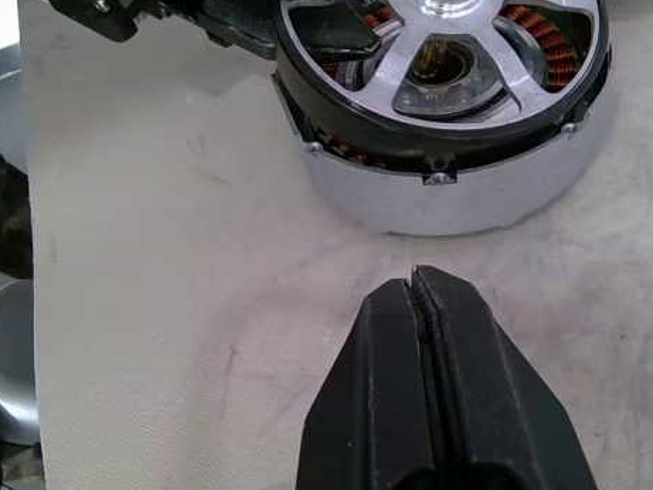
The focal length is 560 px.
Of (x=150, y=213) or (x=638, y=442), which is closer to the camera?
(x=638, y=442)

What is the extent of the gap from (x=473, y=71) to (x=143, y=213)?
0.112 metres

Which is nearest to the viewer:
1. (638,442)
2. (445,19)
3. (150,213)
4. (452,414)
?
(452,414)

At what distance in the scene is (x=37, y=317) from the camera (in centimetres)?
17.3

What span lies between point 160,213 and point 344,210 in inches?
2.49

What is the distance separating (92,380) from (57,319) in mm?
26

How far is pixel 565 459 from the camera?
0.193ft

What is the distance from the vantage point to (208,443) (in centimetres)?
13.9

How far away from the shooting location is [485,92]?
136mm

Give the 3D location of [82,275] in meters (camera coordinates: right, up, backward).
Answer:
(-0.076, -0.010, -0.178)

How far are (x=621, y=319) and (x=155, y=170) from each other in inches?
5.94

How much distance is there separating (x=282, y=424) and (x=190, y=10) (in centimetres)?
11.2

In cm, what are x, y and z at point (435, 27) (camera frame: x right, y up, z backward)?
(2.7, 5.4, -13.8)

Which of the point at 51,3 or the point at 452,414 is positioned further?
the point at 51,3

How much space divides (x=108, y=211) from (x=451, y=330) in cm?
14.9

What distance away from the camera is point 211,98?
208mm

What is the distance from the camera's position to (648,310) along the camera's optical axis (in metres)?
0.128

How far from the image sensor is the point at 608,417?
4.65 inches

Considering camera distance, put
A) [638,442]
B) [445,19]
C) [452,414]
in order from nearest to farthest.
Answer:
[452,414]
[638,442]
[445,19]

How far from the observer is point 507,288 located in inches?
5.53

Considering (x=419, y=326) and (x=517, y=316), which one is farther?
(x=517, y=316)

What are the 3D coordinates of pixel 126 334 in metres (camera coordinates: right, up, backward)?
(-0.057, -0.026, -0.162)

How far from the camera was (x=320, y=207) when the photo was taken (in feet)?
0.553
